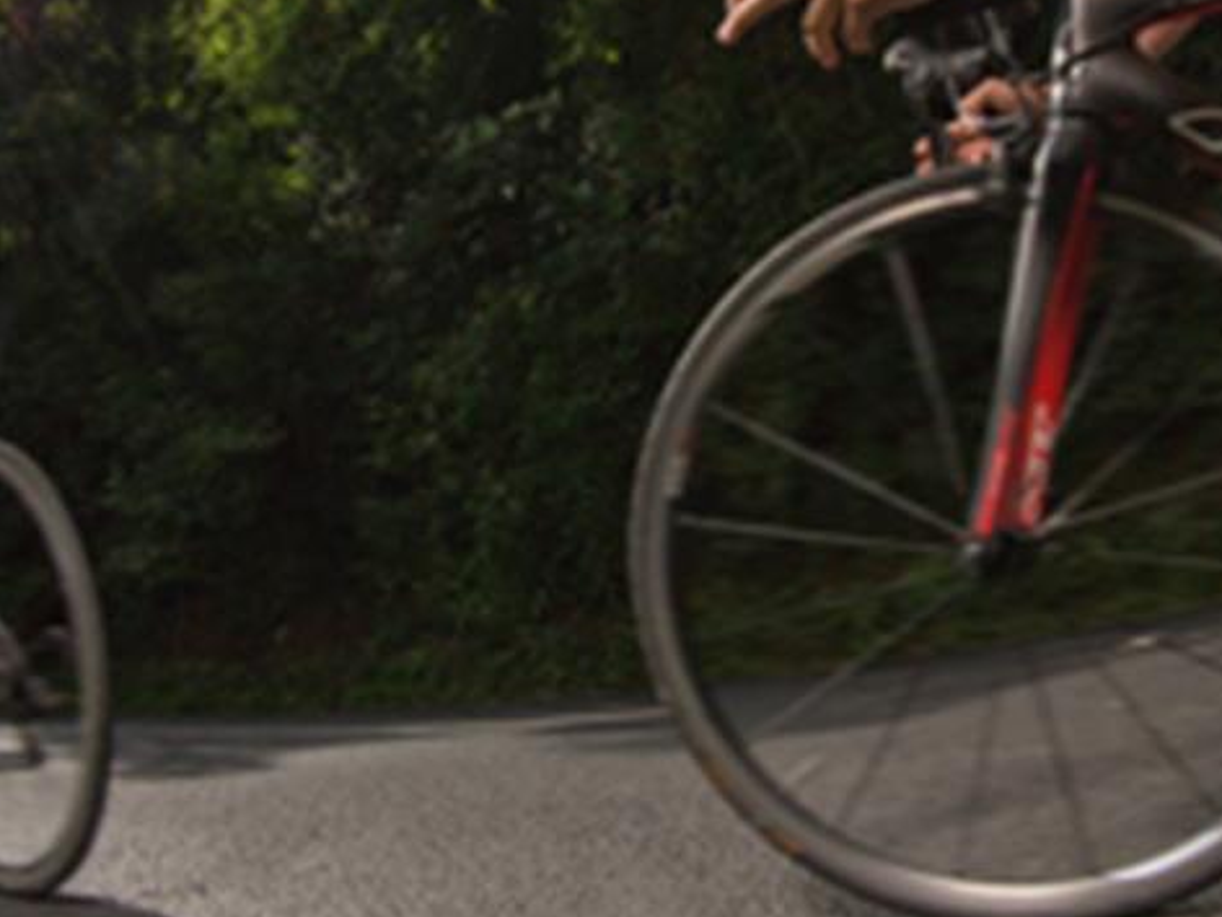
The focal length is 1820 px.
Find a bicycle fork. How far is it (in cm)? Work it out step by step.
Pixel: (1036, 338)
Edges: (995, 545), (1078, 120)
Size in the image = sqrt((1078 - 995)^2 + (545 - 120)^2) = 433 px
Real size ≈ 34.8 cm
Distance = focal length * real size / size in the image = 1820 * 34.8 / 433 = 146.3 cm
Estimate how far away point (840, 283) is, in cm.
145.6
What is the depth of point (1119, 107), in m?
1.404
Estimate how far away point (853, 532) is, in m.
1.455
